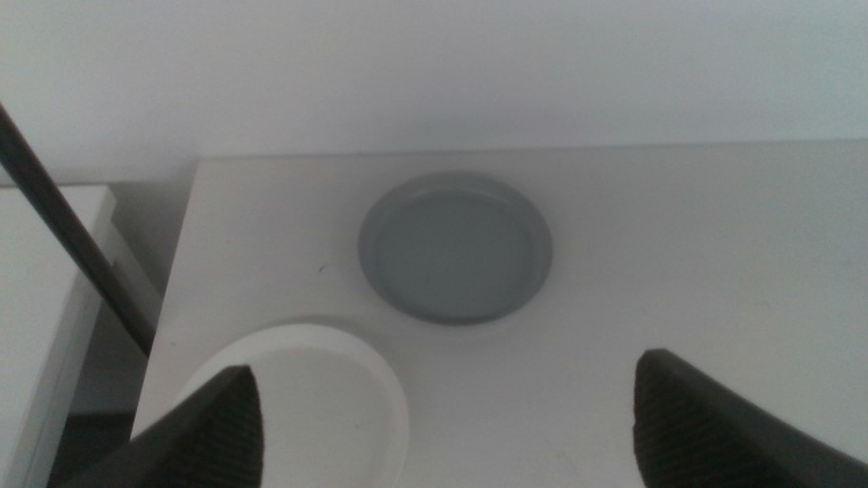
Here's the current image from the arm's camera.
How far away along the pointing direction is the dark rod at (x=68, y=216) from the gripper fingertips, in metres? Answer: about 0.310 m
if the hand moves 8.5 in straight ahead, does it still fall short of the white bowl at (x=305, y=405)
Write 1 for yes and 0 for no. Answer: 1
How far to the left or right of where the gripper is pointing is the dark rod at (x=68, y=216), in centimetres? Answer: 25.8 cm to the left
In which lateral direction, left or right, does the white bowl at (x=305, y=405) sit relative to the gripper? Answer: left
